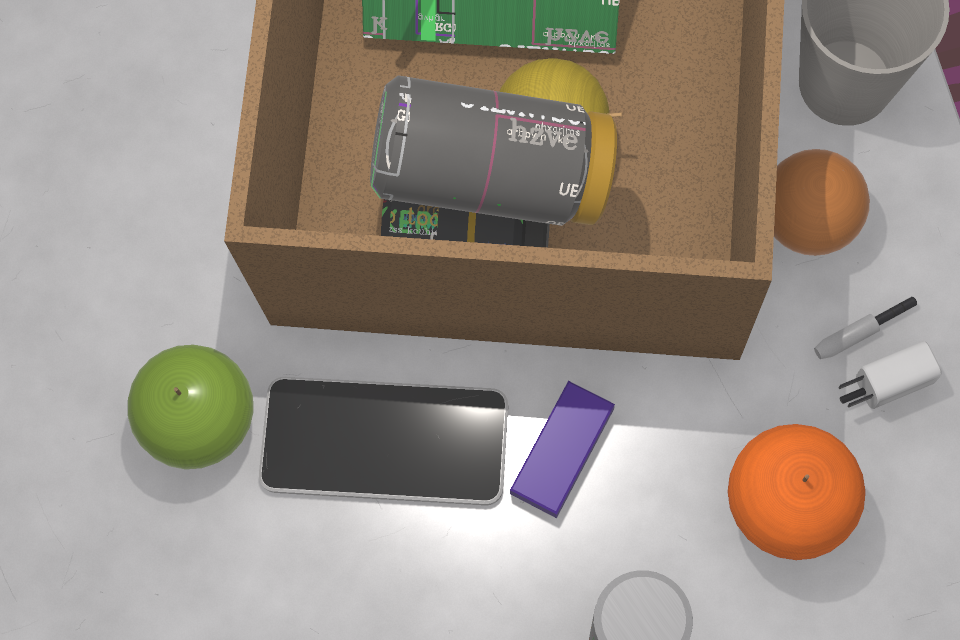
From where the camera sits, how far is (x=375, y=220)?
1.16 meters

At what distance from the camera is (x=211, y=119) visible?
118.7 centimetres

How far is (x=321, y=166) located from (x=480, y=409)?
196 millimetres

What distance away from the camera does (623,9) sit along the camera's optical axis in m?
1.19

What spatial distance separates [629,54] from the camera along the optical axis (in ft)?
3.89

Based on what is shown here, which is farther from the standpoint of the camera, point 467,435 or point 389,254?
point 467,435

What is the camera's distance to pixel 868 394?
1.10m

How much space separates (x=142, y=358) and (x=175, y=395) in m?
0.09

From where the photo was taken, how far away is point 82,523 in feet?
3.66

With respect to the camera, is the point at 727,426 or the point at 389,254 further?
the point at 727,426

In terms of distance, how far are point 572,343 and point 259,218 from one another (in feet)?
0.72

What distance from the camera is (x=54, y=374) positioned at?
3.747ft

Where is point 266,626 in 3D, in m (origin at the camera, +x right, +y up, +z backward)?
(-0.131, -0.188, -1.093)

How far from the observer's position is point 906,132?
3.824ft

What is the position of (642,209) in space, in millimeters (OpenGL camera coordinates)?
(105, 72, -1155)

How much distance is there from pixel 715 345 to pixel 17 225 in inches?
18.15

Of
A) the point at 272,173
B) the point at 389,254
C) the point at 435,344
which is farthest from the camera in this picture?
the point at 435,344
